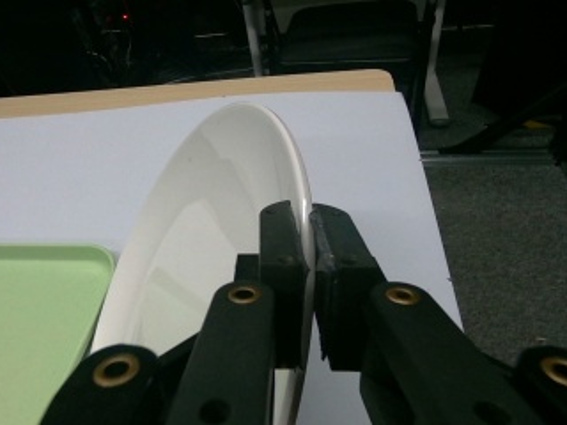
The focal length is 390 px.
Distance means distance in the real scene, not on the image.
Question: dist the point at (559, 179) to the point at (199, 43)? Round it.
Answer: Looks like 1.7 m.

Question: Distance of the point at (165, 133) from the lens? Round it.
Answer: 0.4 m from the camera.

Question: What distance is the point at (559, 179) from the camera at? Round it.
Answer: 1.3 m, roughly.

